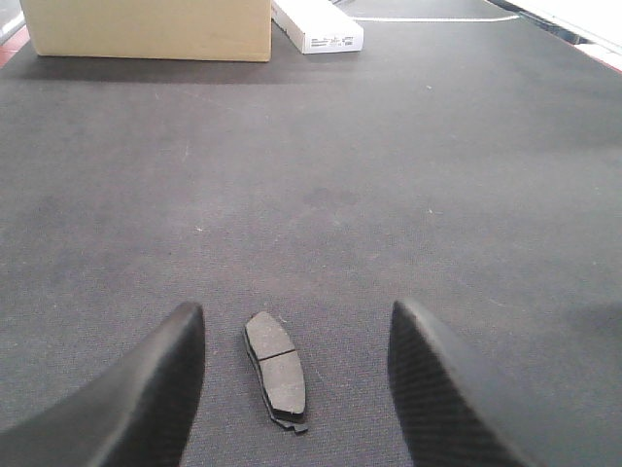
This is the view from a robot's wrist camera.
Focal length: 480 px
How far does pixel (100, 433) sit from pixel (297, 224), in mm? roughly 492mm
Quick one: depth of pixel (133, 301), in mm? Depth: 447mm.
Is pixel (268, 142) in excess of 300mm from the lens? Yes.
